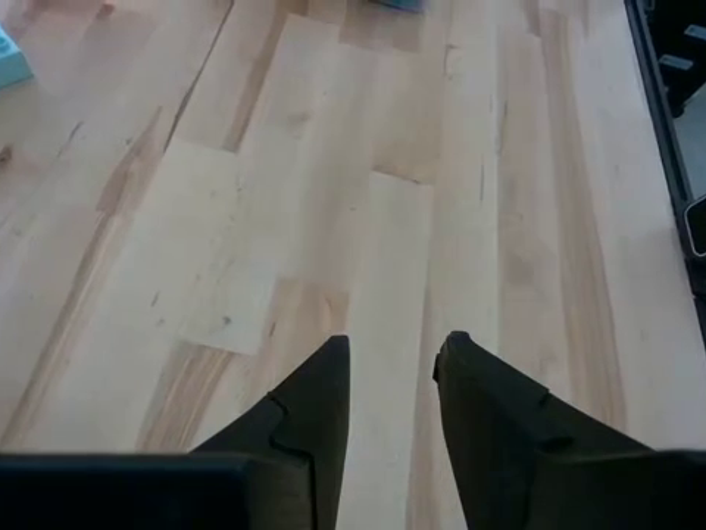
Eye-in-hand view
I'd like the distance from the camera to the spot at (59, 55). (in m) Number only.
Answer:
0.321
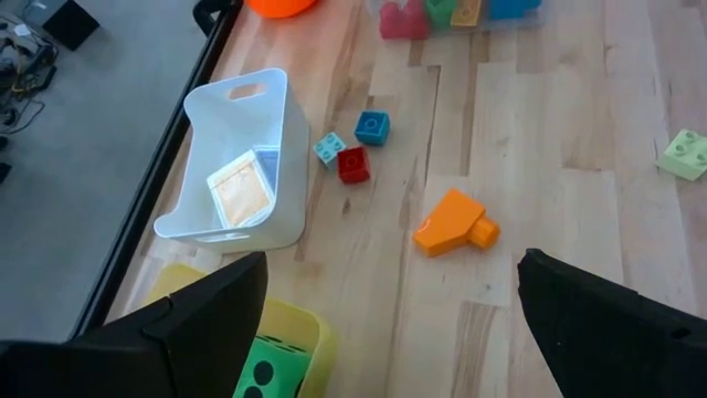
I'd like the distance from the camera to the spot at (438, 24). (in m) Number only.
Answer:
0.453
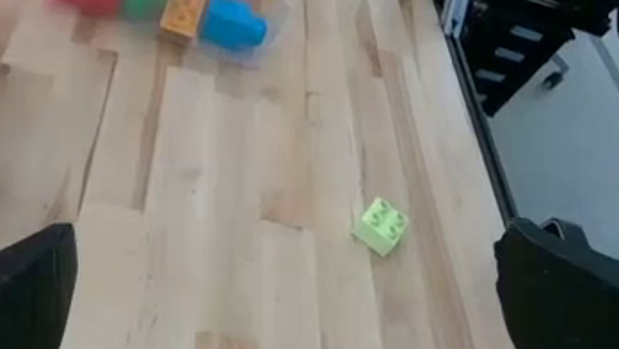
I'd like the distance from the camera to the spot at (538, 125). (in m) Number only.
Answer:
2.360
